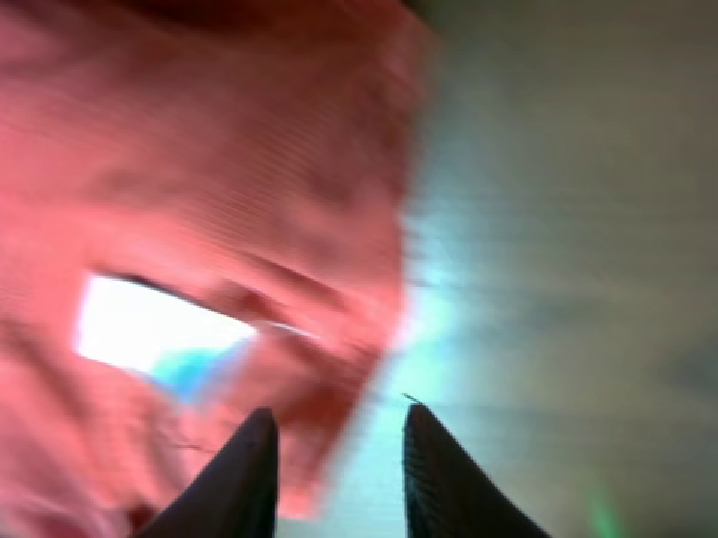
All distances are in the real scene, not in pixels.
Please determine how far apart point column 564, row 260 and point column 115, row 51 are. 16.7 cm
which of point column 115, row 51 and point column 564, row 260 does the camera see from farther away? Point column 564, row 260
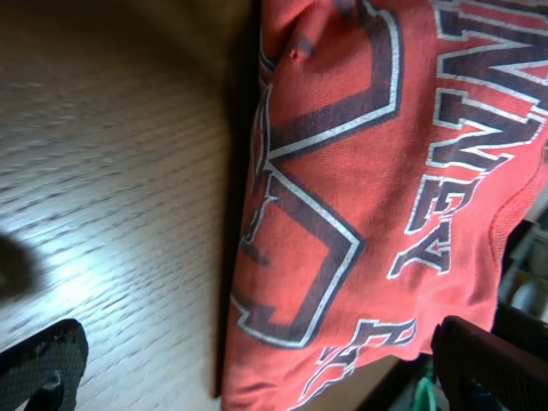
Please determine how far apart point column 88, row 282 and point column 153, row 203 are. 3.1 cm
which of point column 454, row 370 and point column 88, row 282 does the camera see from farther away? Point column 88, row 282
